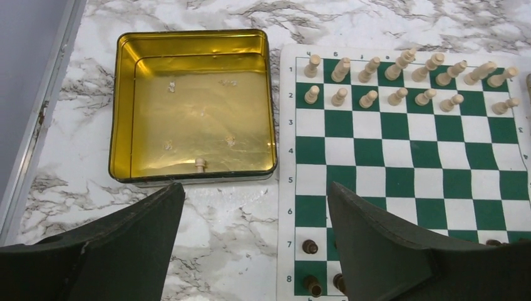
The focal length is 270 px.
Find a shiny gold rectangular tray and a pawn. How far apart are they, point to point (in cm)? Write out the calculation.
Shiny gold rectangular tray: at (192, 109), depth ≈ 34.1 cm
Pawn: at (447, 105), depth ≈ 35.1 cm
Gap across the image ≈ 32.9 cm
Depth gap = 35.1 - 34.1 = 1.0 cm
Distance = √(gap across the image² + depth gap²) = √(32.9² + 1.0²) = 32.9 cm
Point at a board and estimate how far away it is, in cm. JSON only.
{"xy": [434, 163], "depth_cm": 34.1}
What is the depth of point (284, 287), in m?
0.301
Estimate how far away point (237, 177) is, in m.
0.286
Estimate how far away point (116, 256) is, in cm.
8.2
